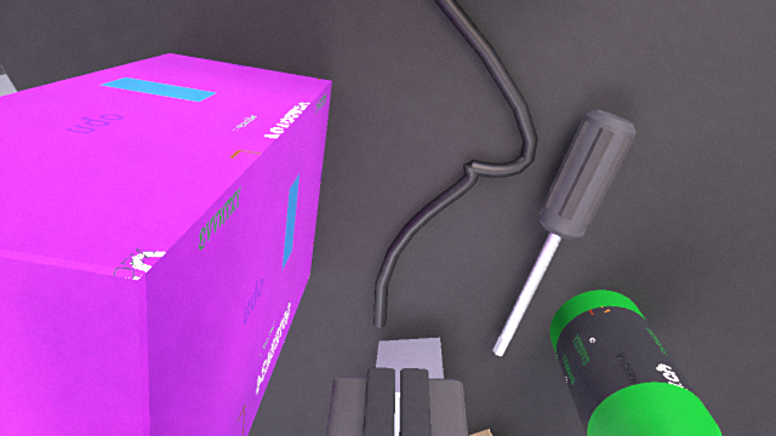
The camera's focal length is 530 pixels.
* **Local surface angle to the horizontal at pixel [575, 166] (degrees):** 53 deg
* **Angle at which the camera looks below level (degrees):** 67 deg
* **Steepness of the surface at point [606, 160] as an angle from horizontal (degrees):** 8 deg
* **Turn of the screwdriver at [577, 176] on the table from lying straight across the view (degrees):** 73 deg
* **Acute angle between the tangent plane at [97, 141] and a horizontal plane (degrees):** 90 deg
